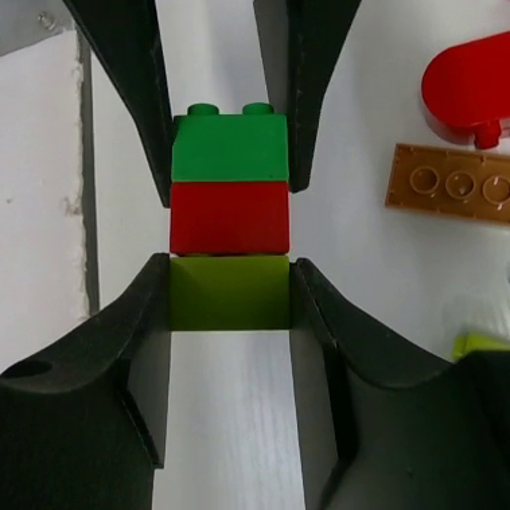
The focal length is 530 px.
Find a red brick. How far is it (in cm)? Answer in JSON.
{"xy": [229, 217], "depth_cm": 13.8}
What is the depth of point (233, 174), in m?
0.141
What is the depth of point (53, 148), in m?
0.343
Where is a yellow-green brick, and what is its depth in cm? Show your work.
Location: (229, 289)
Edge pixels: (229, 256), (229, 330)
Span in the image = 330 − 256 = 74 px
Physical span ≈ 1.9 cm
Distance = focal length × physical span ÷ span in the image = 530 × 1.9 ÷ 74 = 13.6 cm
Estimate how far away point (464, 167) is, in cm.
24.5
